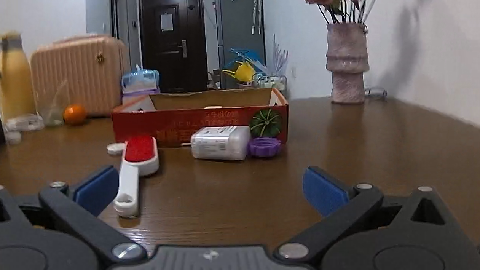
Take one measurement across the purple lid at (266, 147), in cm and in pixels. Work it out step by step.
Real size ≈ 5.0 cm
Opposite edges: (247, 147), (280, 147)
Apparent size = 280 − 247 = 33 px
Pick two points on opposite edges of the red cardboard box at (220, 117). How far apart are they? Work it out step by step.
Real size ≈ 31.8 cm
Opposite edges: (112, 121), (287, 115)
Apparent size = √((287 − 112)² + (121 − 115)²) = 175 px
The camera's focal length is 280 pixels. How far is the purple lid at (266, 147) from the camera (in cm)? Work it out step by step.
Distance = focal length × real size ÷ apparent size = 280 × 5.0 ÷ 33 = 42.4 cm
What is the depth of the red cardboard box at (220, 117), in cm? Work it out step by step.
Distance = focal length × real size ÷ apparent size = 280 × 31.8 ÷ 175 = 50.9 cm
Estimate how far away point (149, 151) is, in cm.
41.3
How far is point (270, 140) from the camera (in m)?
0.443
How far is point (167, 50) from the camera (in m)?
4.938
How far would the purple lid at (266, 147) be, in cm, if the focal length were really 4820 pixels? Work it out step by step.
Distance = focal length × real size ÷ apparent size = 4820 × 5.0 ÷ 33 = 730.3 cm
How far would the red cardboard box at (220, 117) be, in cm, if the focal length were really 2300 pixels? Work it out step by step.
Distance = focal length × real size ÷ apparent size = 2300 × 31.8 ÷ 175 = 417.9 cm
